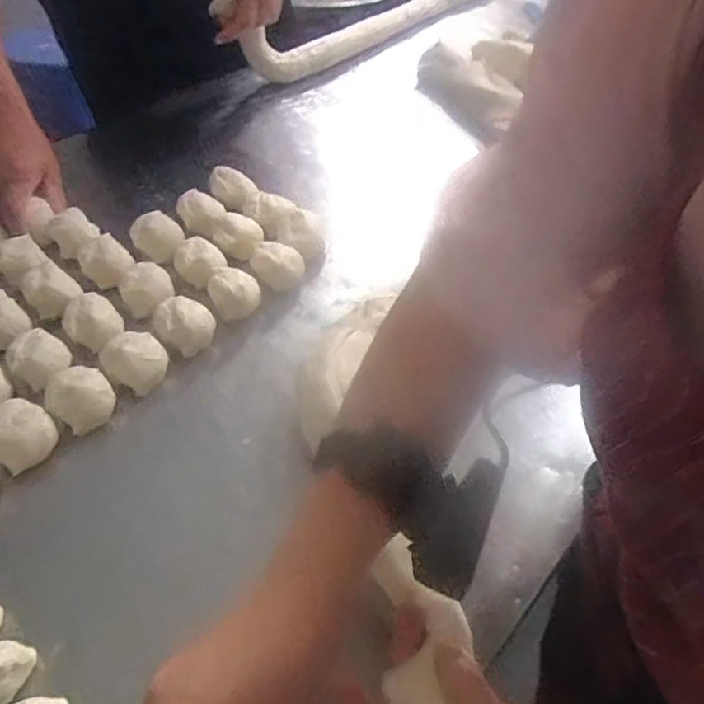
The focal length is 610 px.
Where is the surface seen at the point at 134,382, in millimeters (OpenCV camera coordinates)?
(-184, 25, 519)

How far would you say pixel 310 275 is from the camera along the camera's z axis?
2.079ft

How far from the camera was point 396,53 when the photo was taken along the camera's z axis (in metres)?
1.121

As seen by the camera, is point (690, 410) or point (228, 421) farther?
point (228, 421)

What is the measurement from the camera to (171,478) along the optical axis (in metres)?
0.480

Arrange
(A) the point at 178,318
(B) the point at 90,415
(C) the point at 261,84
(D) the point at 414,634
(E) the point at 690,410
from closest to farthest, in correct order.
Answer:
(E) the point at 690,410 < (D) the point at 414,634 < (B) the point at 90,415 < (A) the point at 178,318 < (C) the point at 261,84

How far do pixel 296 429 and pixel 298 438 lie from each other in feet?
0.033

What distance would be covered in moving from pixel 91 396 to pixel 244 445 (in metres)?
0.127

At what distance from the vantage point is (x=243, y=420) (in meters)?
0.510

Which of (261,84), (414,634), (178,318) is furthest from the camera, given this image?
(261,84)

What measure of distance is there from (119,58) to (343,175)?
0.411 meters

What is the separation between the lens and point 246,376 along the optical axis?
542 millimetres

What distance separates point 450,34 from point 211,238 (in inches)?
32.89

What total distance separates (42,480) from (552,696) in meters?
0.385

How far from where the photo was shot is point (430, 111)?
124.7 cm

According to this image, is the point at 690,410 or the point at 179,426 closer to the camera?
the point at 690,410

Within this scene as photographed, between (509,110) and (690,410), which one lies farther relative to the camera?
(509,110)

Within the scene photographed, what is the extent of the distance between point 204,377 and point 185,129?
50.0cm

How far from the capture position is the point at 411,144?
1.253m

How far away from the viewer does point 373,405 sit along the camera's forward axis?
0.332 meters

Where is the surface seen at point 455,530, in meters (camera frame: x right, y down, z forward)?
(0.056, 0.096, 0.329)

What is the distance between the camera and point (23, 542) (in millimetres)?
439

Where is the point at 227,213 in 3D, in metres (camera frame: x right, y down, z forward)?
(-0.132, -0.147, 0.649)
